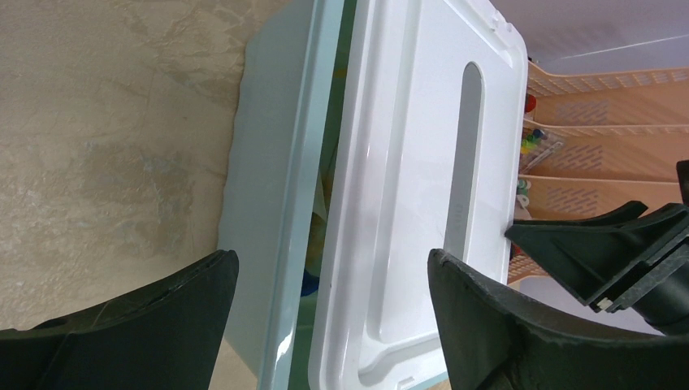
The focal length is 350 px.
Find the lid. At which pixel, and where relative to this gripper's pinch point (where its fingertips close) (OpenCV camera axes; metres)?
[422, 147], offset (0.052, -0.055, 0.061)

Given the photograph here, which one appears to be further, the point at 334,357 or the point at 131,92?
the point at 131,92

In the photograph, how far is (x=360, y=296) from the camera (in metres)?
0.193

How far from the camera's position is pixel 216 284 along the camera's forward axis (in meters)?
0.123

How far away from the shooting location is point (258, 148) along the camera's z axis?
0.741 ft

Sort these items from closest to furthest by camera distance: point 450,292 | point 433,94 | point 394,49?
point 450,292 < point 394,49 < point 433,94

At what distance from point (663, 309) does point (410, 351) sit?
0.201 metres

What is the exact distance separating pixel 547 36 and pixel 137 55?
2.043 feet

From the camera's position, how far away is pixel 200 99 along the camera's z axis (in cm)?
27.5

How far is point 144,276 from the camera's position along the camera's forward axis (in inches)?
10.19

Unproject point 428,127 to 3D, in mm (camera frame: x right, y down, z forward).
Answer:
(48, -43, 211)

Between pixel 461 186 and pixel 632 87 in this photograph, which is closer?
pixel 461 186

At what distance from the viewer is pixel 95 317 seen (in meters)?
0.076

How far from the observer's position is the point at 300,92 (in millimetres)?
177

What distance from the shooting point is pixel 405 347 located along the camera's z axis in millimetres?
226

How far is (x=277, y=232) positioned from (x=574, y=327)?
0.145 metres

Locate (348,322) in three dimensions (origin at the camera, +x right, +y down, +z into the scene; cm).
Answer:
(0.0, 6.8, 19.0)

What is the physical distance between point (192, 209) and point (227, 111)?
0.085 m
